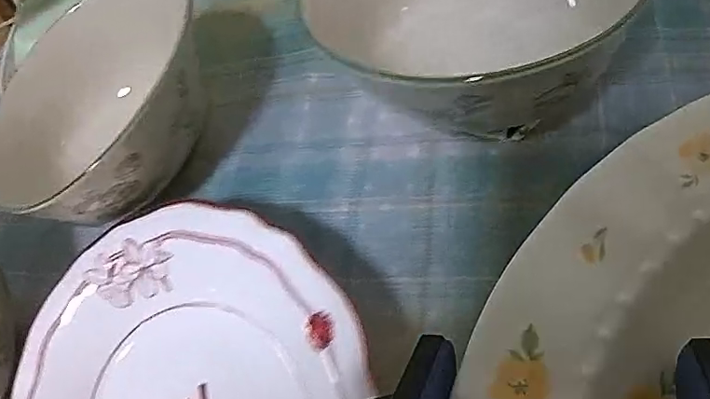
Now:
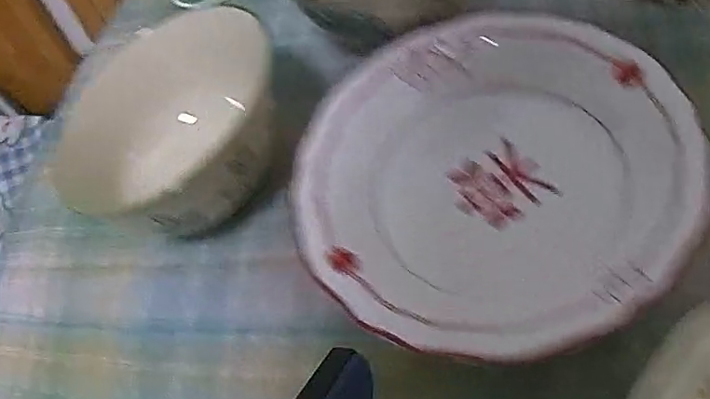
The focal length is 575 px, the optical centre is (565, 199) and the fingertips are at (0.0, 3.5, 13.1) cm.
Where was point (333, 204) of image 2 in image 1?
out of view
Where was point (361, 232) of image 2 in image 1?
out of view
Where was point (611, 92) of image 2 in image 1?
[304, 345]
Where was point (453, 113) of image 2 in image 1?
[154, 339]
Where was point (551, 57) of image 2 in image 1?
[247, 278]
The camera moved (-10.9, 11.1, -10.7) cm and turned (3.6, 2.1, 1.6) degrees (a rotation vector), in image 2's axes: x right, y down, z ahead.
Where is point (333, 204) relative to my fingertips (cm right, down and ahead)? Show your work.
Match in image 1: out of view, so can't triangulate
Estimated depth ≈ 22.8 cm
Right of the camera ≈ -9.8 cm
Down from the camera ≈ 0.2 cm
From the fingertips = (right, down, depth) - fingertips = (-9.8, 0.2, 22.8) - (0.0, 3.5, 13.1) = (-9.8, -3.3, 9.7) cm
Between the fingers? no
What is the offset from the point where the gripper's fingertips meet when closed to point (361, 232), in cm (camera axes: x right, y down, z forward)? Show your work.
Match in image 1: out of view, so can't triangulate
Estimated depth ≈ 23.0 cm
Right of the camera ≈ -8.5 cm
Down from the camera ≈ 1.4 cm
From the fingertips = (right, down, depth) - fingertips = (-8.5, 1.4, 23.0) - (0.0, 3.5, 13.1) = (-8.5, -2.1, 9.9) cm
Between the fingers? no
